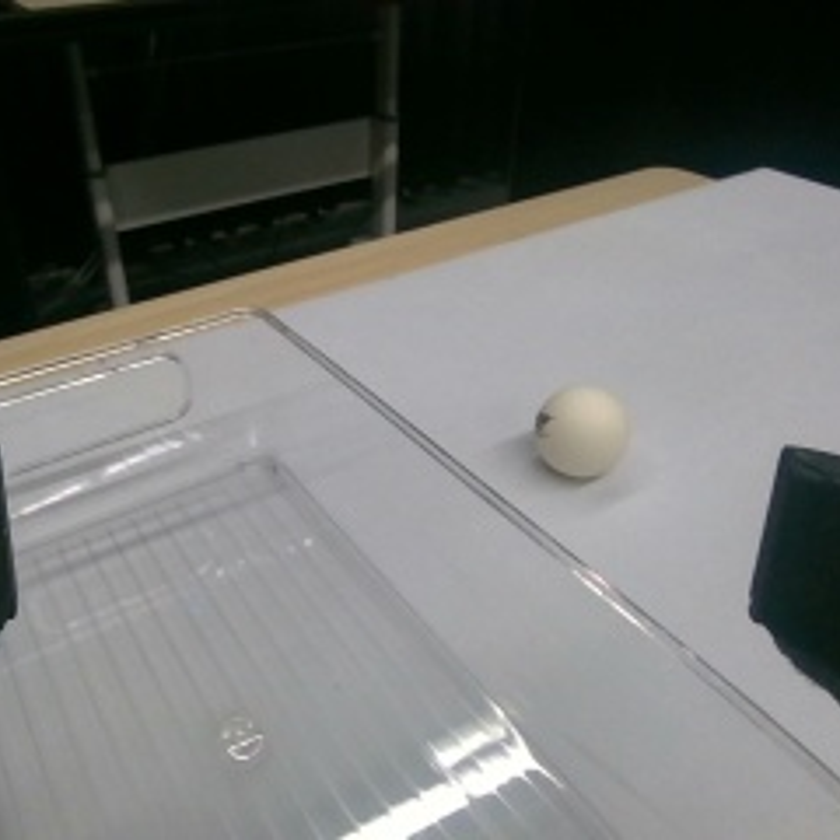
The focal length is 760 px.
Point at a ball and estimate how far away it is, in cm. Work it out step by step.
Pixel: (586, 428)
Opposite edges: (533, 434), (628, 434)
Span in pixels = 628 − 533 = 95 px
Real span ≈ 4.0 cm
Distance = focal length × real span ÷ span in pixels = 760 × 4.0 ÷ 95 = 32.0 cm
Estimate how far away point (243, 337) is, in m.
0.464
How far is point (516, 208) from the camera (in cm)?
66.6
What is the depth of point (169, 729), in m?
0.253
